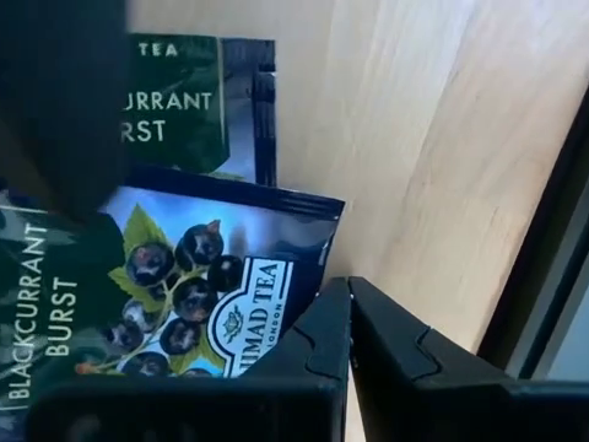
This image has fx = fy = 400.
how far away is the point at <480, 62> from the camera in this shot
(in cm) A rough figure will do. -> 10
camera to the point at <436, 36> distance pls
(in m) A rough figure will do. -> 0.09
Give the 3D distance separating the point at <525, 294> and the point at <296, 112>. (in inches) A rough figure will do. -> 3
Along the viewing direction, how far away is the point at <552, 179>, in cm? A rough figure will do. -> 11
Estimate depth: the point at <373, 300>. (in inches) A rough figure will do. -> 3
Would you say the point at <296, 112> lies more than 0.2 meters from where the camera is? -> no
